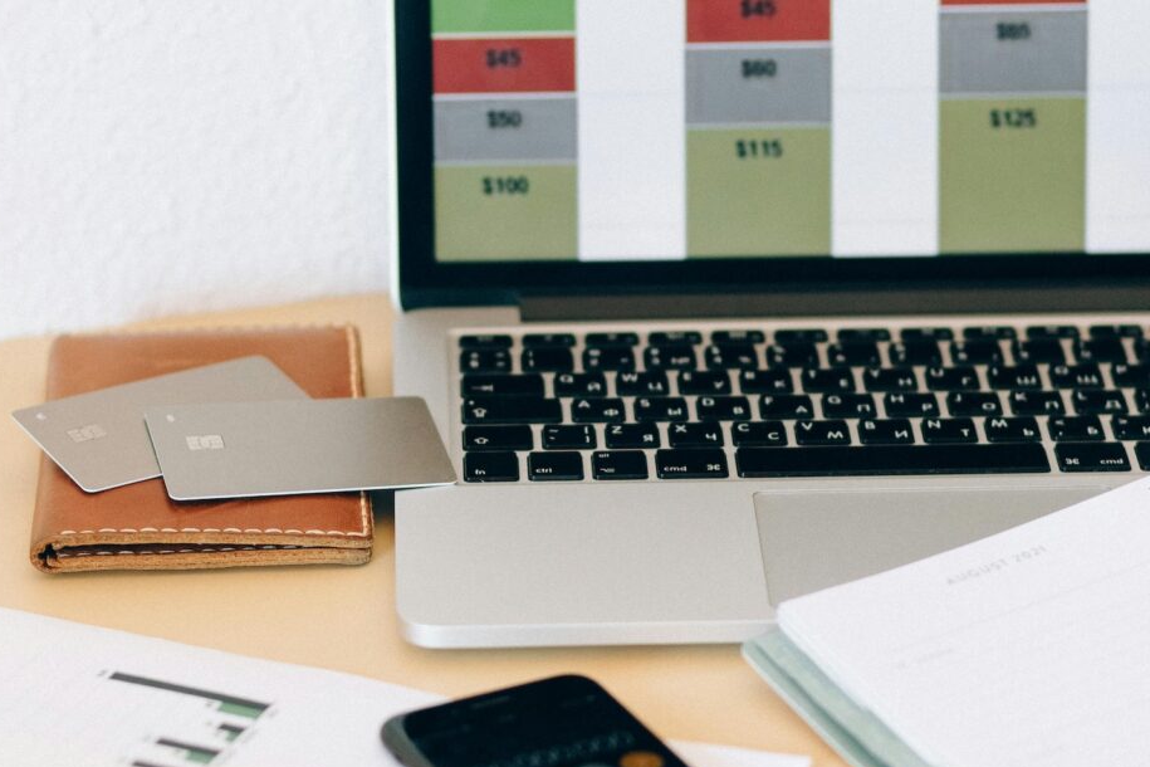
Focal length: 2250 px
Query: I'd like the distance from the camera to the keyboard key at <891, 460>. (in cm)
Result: 66.4
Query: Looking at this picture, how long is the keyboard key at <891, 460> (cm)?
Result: 9.1
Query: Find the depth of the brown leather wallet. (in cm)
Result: 64.7
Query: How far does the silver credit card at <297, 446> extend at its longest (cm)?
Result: 8.7
